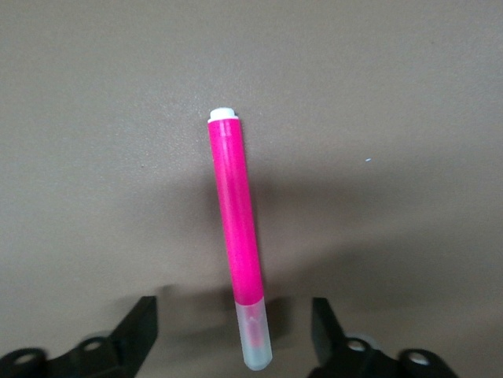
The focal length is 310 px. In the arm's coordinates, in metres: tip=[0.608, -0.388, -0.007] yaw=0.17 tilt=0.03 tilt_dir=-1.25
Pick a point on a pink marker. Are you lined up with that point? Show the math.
Pink marker: at (234, 213)
Going straight down, the gripper lands at: (234, 307)
Gap right in the picture ≈ 0.002 m
Gap up in the picture ≈ 0.055 m
Picture right, in the arm's axes = (cos(yaw), sin(yaw)) = (cos(0.17), sin(0.17)) = (0.986, 0.169)
Picture up, in the arm's axes = (-sin(yaw), cos(yaw)) = (-0.169, 0.986)
Move = gap right · picture right + gap up · picture up = 0.002 · (0.986, 0.169) + 0.055 · (-0.169, 0.986) = (-0.007, 0.055) m
New position = tip + move = (0.608, -0.388) + (-0.007, 0.055) = (0.601, -0.333) m
Length of the move = √((-0.007)² + 0.055²) = 0.055 m
Lined up (within 0.02 m)? 0.055 ≥ 0.02, so no
